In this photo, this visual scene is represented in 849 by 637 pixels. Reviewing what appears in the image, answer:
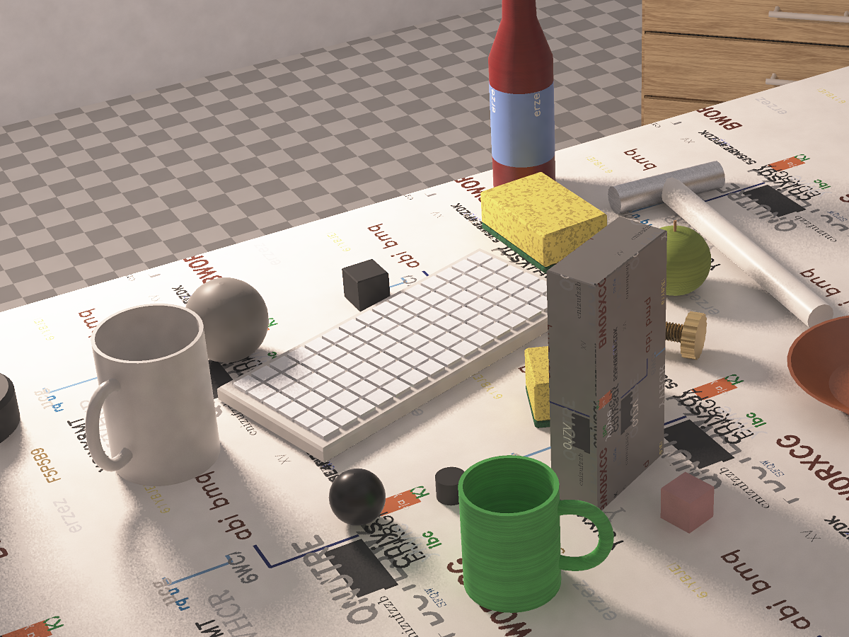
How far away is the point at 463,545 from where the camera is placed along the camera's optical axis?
4.059 ft

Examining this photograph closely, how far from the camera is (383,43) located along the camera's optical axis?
409.9 cm

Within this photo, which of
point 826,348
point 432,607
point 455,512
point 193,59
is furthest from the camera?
point 193,59

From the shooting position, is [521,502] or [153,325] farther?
[153,325]

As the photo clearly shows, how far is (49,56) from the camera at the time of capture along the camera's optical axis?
3.813 metres

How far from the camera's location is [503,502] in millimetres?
1270

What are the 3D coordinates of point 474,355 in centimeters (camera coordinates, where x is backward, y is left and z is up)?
(-148.9, -4.1, -3.0)

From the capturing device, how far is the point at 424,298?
1.565 metres

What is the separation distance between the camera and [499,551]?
1.212m

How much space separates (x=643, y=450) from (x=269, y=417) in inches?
11.57

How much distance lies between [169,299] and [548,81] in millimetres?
400

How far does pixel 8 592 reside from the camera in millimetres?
1287

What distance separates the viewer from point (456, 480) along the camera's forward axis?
1.338 m

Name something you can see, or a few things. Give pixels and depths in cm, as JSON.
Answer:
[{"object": "block", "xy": [687, 502], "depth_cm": 128.8}, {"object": "sponge", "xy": [539, 219], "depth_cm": 162.9}]

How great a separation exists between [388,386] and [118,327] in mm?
218

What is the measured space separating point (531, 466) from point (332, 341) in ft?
1.038

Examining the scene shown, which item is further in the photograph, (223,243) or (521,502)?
(223,243)

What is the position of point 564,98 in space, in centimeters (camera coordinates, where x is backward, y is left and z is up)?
(-380.1, -29.1, 45.8)
